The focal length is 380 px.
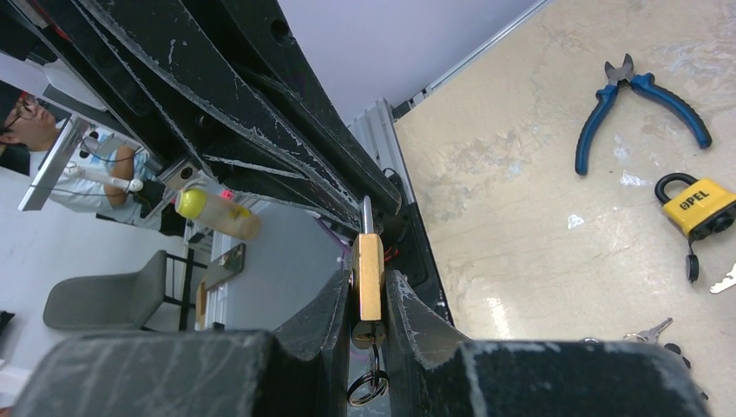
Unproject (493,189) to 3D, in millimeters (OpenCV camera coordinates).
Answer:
(159, -32, 506)

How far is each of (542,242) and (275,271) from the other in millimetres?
515

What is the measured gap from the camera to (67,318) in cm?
200.9

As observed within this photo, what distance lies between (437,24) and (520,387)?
0.702 m

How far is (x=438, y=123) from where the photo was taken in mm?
623

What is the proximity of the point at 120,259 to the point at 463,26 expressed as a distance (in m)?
2.648

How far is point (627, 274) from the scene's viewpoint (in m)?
0.368

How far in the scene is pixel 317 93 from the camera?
0.446 ft

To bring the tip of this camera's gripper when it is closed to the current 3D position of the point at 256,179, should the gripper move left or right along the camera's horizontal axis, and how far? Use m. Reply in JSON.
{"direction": "left", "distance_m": 0.051}

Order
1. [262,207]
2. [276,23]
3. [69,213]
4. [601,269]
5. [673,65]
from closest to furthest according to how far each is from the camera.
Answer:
[276,23] < [601,269] < [673,65] < [262,207] < [69,213]

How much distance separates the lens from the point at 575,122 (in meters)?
0.464

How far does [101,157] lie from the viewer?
109.5 cm

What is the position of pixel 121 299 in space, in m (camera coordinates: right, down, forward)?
(-1.504, 0.509, 2.218)

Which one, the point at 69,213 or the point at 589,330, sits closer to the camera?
the point at 589,330

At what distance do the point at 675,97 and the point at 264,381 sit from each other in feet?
1.616

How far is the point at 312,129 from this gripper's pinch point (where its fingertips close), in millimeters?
61

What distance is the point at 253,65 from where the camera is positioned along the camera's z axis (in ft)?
0.426

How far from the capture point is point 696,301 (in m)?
0.327

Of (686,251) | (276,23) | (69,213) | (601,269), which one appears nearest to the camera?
(276,23)

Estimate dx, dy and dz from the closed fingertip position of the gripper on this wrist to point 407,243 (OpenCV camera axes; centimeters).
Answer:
(5.0, 1.8, 41.0)

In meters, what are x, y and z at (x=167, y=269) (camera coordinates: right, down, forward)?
(-1.336, 0.362, 2.416)

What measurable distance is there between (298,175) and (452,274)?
1.273ft

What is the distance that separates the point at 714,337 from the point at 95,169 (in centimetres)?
141.5

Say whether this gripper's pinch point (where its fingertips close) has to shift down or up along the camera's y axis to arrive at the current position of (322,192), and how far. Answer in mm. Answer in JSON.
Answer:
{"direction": "up", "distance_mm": 35}

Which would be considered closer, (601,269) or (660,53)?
(601,269)

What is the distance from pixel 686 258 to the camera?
333 millimetres
